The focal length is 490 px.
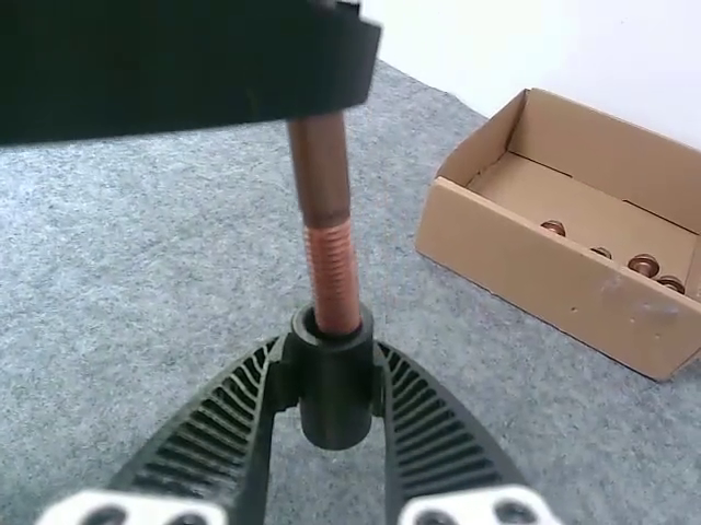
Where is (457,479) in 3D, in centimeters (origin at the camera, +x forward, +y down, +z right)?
(8.4, 3.7, 1.6)

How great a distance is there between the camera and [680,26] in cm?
38.5

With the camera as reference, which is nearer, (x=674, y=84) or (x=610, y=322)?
(x=610, y=322)

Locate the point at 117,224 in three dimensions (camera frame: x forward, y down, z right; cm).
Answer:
(35.7, -2.8, -17.5)

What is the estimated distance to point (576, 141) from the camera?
0.447 metres

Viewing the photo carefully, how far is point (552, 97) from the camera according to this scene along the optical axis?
1.440 feet

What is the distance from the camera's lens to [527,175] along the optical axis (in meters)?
0.457

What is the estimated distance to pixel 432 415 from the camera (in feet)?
0.326

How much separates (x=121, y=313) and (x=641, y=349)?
325 millimetres

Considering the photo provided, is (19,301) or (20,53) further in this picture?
(19,301)

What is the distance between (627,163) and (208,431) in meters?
0.444

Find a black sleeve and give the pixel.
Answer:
[329, 383]

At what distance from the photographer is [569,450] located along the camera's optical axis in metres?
0.283

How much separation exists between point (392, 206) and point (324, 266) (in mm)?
304

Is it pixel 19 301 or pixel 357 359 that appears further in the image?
pixel 19 301

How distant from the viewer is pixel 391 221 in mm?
396

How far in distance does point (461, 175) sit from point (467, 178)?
0.066 ft

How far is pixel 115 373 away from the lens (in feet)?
0.918
